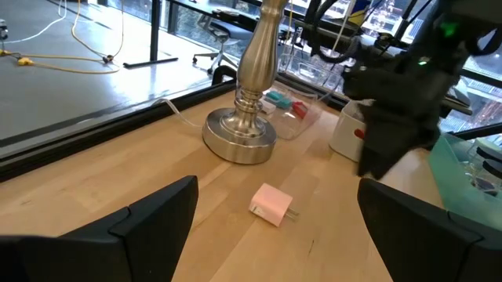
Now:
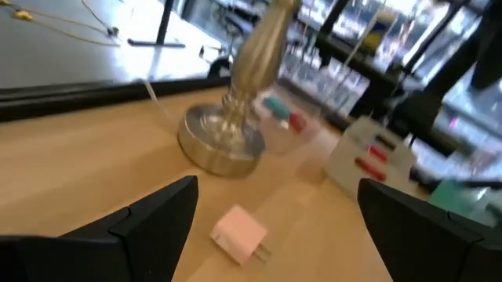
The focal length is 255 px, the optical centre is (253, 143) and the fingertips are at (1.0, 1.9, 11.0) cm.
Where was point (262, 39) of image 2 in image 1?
[259, 49]
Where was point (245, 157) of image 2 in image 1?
[261, 146]
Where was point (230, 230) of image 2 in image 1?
[263, 202]
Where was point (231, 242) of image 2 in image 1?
[266, 211]
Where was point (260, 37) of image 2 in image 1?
[257, 48]
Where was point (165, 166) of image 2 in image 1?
[200, 165]
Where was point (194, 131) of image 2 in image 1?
[217, 133]
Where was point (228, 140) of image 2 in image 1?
[245, 135]
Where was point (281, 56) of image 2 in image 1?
[276, 59]
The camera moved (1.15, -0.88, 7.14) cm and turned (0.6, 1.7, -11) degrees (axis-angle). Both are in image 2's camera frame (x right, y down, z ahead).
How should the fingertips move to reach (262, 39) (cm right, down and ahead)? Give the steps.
Same point in image 1: (259, 49)
Lens distortion: small
Without the rotation = (259, 49) rotated by (-0.6, -1.7, 11) degrees = (269, 54)
Shift in y = 54 − 39 = 15 px
Pixels from centre = 54 − 143 = -89 px
Depth = (focal length × move down − pixels from centre × move ahead) / shift = (255 × (-0.88) − (-89) × 7.14) / 15 = (-224.4 − (-635.46)) / 15 = 411.06 / 15 = 27.4 cm
Right of the camera = (x − centre x) × depth / focal length = (262 − 253) × 27.4 / 255 = 1.0 cm
Down from the camera = (y − centre y) × depth / focal length = (39 − 143) × 27.4 / 255 = -11.2 cm
Offset = (right, down, depth) − fingertips = (1.0, -11.2, 27.4) − (1.0, 1.9, 11.0) = (0.0, -13.1, 16.4) cm
If I closed now, would that point be between the fingertips? no
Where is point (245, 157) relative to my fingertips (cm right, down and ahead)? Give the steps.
Same point in image 1: (261, 146)
Lens distortion: small
Without the rotation = (261, 146) rotated by (-0.6, -1.7, 11) degrees = (253, 149)
Shift in x = 253 − 245 = 8 px, too small to triangulate
Depth by eye ≈ 33.5 cm
Right of the camera = (x − centre x) × depth / focal length = (245 − 253) × 33.5 / 255 = -1.1 cm
Down from the camera = (y − centre y) × depth / focal length = (157 − 143) × 33.5 / 255 = 1.8 cm
Offset = (right, down, depth) − fingertips = (-1.1, 1.8, 33.5) − (1.0, 1.9, 11.0) = (-2.1, -0.1, 22.5) cm
If I closed now, would that point be between the fingertips? no
